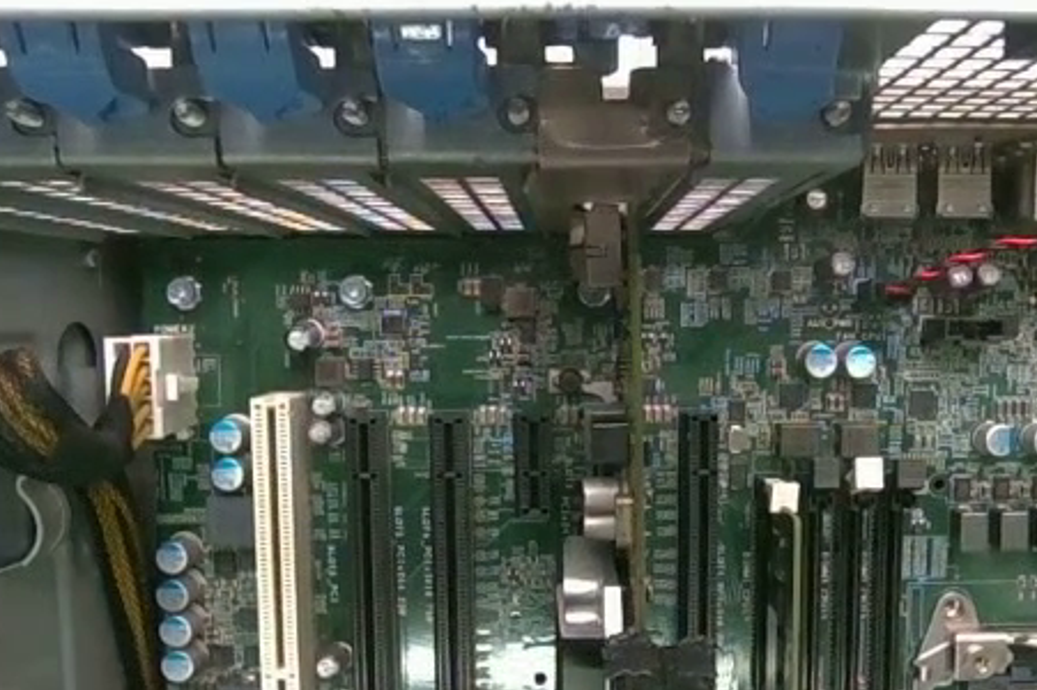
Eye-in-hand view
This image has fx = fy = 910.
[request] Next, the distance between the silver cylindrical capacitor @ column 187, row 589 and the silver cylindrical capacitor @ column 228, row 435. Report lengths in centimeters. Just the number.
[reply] 4.0
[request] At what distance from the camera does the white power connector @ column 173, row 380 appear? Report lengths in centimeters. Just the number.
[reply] 20.3
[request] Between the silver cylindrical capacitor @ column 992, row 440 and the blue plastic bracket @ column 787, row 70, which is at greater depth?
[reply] silver cylindrical capacitor
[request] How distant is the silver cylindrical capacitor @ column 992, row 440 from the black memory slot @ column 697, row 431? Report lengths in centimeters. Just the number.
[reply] 7.3
